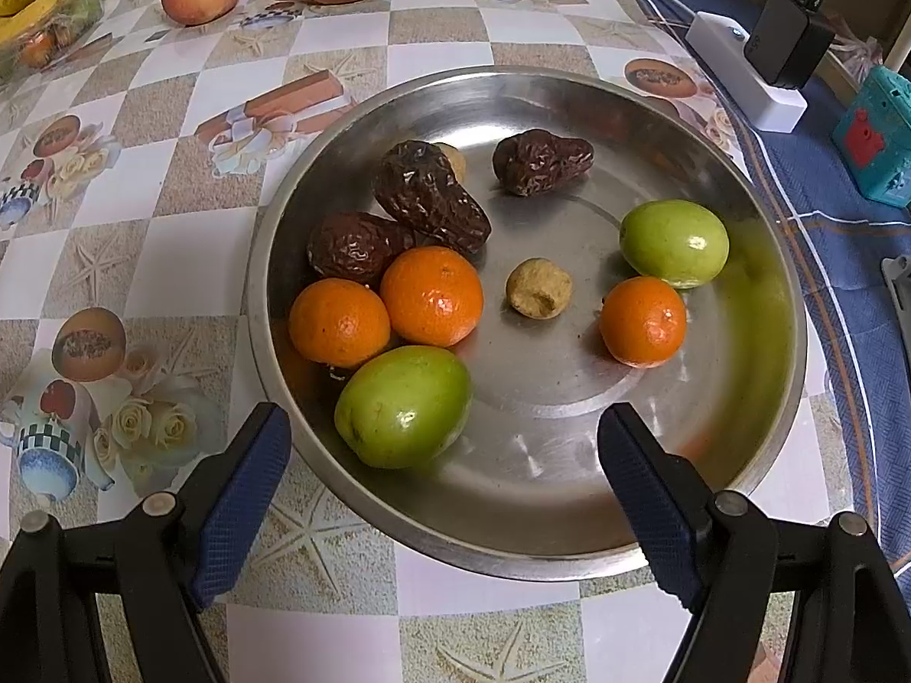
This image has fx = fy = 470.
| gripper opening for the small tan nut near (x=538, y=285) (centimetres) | 2.5 |
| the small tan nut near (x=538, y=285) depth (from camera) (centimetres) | 18.0 |
